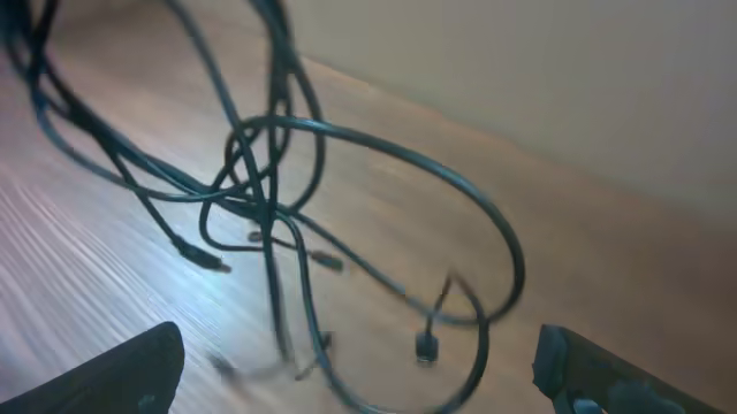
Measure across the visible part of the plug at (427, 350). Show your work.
Real size ≈ 3.6 cm
Endpoints: (427, 331), (427, 366)
Size in the image = 366 − 331 = 35 px
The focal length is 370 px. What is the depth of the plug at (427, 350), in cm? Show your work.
Distance from the camera = focal length × real size / size in the image = 370 × 3.6 / 35 = 38.1 cm
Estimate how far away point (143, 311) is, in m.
0.414
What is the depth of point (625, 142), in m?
0.539
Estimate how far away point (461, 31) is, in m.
0.569
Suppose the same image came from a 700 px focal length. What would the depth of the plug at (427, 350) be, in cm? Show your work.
Distance from the camera = focal length × real size / size in the image = 700 × 3.6 / 35 = 72.0 cm
